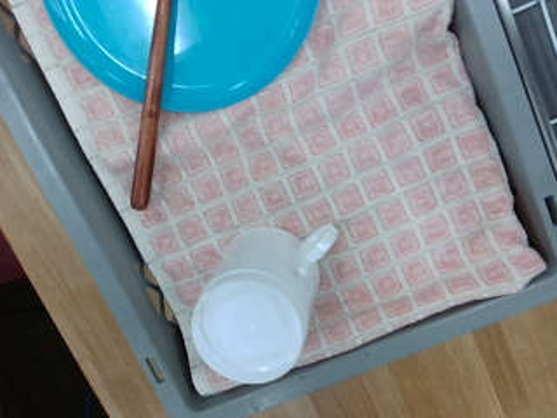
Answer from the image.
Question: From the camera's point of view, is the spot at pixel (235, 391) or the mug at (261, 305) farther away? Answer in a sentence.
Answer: Of the two, the mug at (261, 305) and the spot at pixel (235, 391), the farther is the spot at pixel (235, 391).

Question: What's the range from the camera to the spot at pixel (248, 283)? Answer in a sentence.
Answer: The spot at pixel (248, 283) lies at roughly 29.7 cm from the camera.

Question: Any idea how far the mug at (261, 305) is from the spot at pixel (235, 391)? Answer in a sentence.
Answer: The mug at (261, 305) and the spot at pixel (235, 391) are 10.8 cm apart.

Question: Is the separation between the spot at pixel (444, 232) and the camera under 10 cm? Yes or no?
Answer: no

